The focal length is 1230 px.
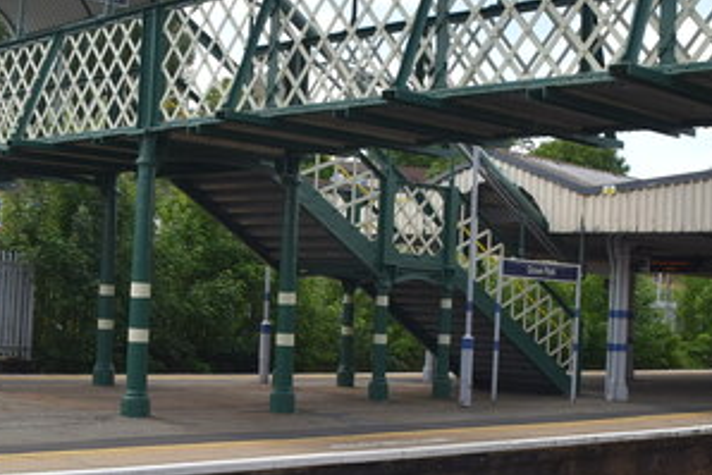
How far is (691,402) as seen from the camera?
23036 mm

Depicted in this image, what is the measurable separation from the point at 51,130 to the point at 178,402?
4287 millimetres

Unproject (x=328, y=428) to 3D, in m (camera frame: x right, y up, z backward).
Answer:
(-0.34, -2.36, -15.24)

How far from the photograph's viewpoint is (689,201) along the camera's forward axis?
71.5ft

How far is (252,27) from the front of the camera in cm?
1475

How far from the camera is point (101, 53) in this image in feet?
55.7

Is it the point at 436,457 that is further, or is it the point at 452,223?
the point at 452,223

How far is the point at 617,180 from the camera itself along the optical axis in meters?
24.7

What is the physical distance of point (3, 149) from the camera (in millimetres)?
18693

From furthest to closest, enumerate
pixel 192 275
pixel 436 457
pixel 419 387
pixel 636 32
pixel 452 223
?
1. pixel 192 275
2. pixel 419 387
3. pixel 452 223
4. pixel 436 457
5. pixel 636 32

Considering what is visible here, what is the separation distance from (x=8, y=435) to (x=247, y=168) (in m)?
5.96

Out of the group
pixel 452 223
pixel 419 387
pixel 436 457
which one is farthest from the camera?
pixel 419 387

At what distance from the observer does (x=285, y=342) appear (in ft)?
55.3

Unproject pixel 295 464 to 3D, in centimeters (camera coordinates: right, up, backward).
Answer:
(-56, -211, -1151)

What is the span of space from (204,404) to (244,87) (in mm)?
5337

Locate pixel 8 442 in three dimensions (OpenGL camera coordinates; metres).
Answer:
(-3.46, -2.05, -12.50)

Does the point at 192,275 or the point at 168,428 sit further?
the point at 192,275

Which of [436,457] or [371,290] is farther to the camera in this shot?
[371,290]

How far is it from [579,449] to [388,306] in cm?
658

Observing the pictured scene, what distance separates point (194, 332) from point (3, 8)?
861cm

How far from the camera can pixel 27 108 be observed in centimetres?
1817

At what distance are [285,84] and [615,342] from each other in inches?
423

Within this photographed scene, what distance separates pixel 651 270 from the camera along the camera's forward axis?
29.2m
